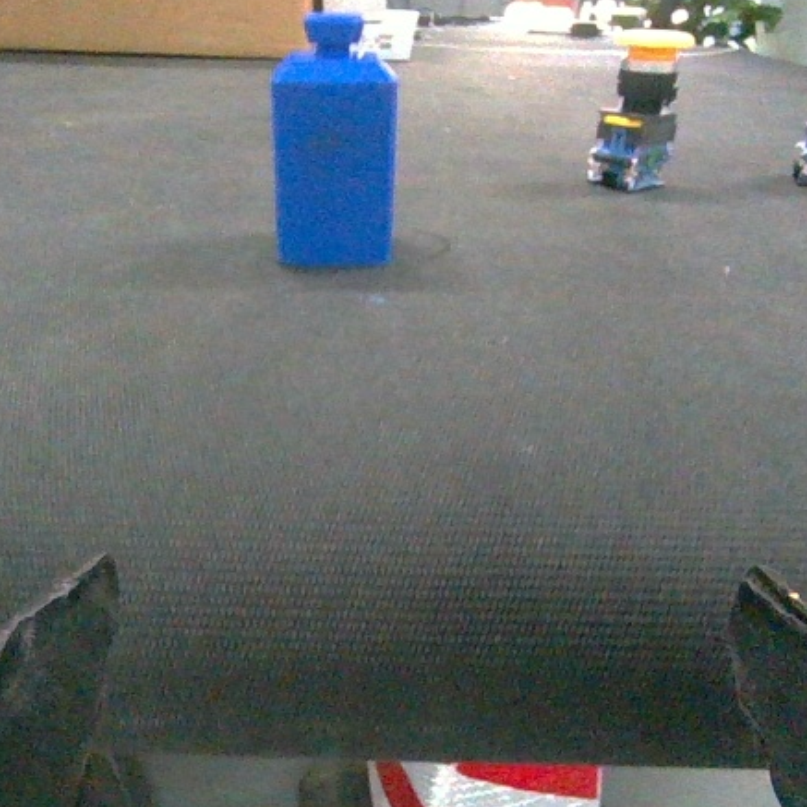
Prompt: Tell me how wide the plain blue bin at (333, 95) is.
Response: Just about 4.6cm.

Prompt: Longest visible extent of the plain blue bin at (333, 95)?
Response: 9.2cm, roughly.

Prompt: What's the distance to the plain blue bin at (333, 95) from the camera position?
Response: The plain blue bin at (333, 95) sits about 27.1cm away.

